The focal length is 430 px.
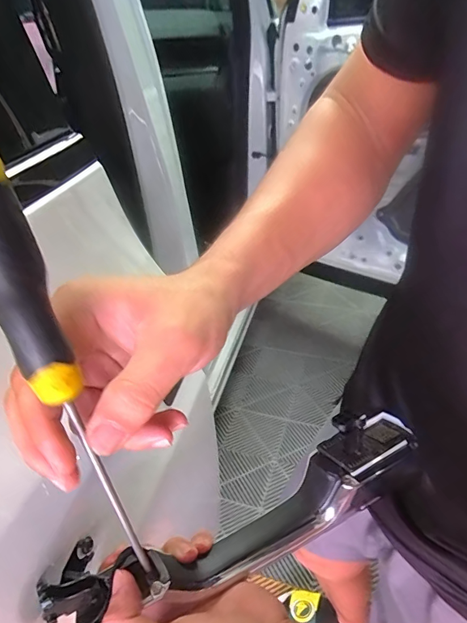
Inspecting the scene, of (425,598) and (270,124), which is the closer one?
(425,598)

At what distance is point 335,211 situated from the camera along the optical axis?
0.348m

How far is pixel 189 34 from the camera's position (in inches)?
63.46

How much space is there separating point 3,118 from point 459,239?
1.278 metres

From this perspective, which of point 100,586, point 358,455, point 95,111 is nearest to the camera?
point 100,586

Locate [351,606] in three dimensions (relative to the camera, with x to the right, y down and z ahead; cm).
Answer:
(24.4, 61.2, 80.1)

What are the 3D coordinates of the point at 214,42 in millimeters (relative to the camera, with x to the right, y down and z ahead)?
(-71, -877, 1615)

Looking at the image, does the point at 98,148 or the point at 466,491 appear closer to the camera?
the point at 466,491

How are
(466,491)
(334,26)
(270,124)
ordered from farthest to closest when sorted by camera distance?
(270,124) > (334,26) > (466,491)

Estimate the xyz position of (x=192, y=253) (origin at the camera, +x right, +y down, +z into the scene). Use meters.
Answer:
(-0.109, -0.135, 1.136)

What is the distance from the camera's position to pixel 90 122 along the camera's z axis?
1078mm

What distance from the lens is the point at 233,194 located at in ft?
6.003

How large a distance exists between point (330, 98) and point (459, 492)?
314 mm

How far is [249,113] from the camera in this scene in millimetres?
1746

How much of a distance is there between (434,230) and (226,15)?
1.711 meters

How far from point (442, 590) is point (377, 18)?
445 millimetres

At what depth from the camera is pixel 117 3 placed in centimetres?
79.2

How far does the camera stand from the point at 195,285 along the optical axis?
236 mm

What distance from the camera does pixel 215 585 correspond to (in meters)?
0.268

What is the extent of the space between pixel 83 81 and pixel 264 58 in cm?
91.4

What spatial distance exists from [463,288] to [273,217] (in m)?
0.133

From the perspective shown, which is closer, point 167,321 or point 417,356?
point 167,321

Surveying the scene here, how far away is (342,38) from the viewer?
150.5cm
